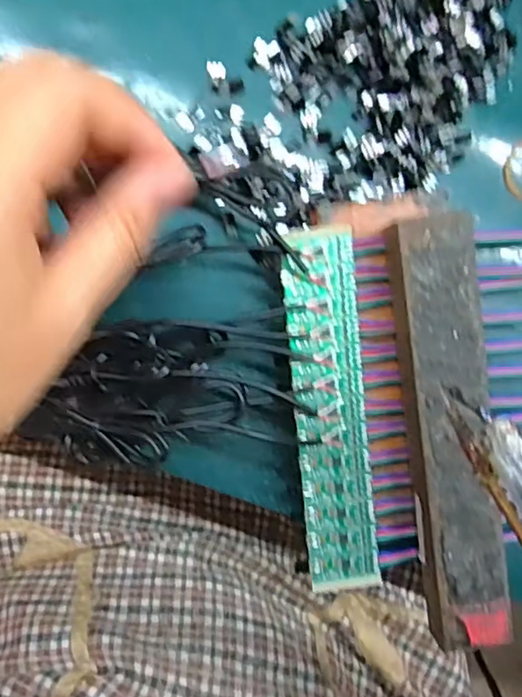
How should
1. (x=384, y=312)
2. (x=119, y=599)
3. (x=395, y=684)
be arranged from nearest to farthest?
(x=384, y=312) → (x=119, y=599) → (x=395, y=684)

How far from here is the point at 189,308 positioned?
0.911 ft

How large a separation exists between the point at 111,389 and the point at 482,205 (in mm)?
197

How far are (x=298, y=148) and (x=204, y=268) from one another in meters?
0.071

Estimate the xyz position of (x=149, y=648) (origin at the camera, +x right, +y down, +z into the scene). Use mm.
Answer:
(-58, 154, 286)

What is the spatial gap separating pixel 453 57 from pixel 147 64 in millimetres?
141

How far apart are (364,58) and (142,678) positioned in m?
0.311

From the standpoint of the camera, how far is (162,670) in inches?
10.85

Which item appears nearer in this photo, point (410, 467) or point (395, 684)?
point (410, 467)

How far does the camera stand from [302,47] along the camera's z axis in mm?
279

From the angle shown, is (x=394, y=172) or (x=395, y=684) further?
(x=395, y=684)

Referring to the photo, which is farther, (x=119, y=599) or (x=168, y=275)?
(x=119, y=599)

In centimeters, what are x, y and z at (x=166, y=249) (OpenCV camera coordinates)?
(-4.3, -4.3, 25.7)

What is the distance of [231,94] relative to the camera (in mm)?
276

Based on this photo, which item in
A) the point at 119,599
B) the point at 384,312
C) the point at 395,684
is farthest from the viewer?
the point at 395,684

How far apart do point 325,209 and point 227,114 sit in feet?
0.209

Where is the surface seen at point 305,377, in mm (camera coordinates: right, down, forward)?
(18, 14, 267)

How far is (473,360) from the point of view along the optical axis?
257 mm

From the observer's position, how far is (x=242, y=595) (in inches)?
12.99

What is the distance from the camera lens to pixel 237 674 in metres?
0.289

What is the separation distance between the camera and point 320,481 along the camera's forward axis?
0.881ft

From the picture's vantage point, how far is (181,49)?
0.273m

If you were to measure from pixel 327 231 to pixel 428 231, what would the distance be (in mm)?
43
